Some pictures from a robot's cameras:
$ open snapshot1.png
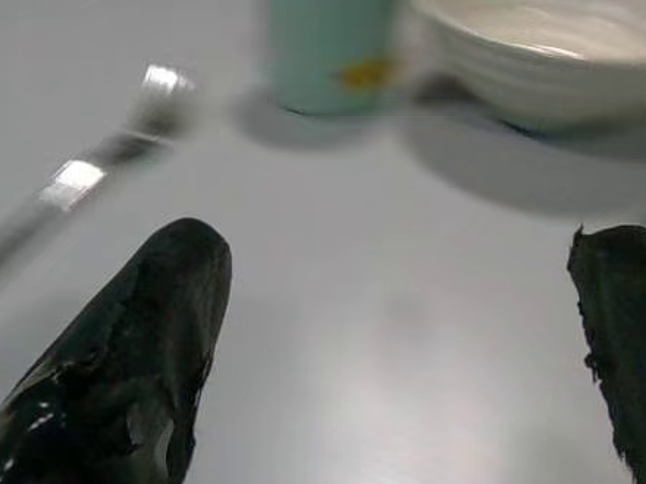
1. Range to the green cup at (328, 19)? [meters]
roughly 0.294 m
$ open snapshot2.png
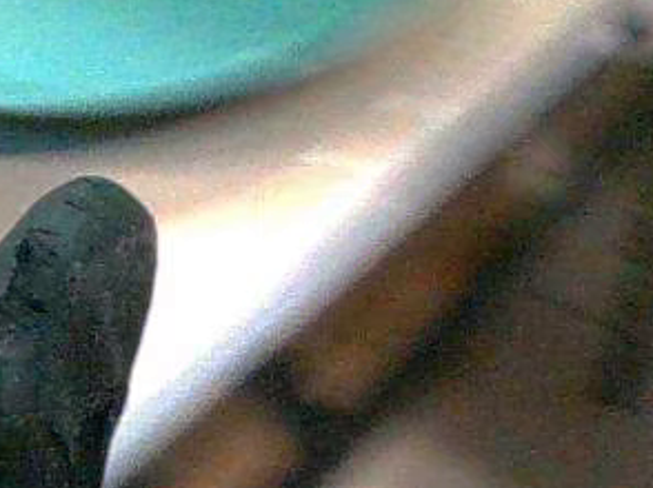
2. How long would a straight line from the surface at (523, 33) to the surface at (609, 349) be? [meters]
roughly 0.743 m
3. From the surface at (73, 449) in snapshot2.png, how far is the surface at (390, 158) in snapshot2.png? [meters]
roughly 0.184 m
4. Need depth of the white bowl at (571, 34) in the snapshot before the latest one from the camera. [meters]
roughly 0.353 m
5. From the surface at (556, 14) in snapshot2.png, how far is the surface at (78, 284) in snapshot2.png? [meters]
roughly 0.266 m
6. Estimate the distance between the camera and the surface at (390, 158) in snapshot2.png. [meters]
roughly 0.252 m
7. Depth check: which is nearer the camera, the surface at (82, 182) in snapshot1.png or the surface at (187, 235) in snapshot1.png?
the surface at (187, 235) in snapshot1.png
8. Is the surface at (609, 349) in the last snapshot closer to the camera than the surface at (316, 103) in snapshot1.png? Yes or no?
no
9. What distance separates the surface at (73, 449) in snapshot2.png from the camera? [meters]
roughly 0.077 m
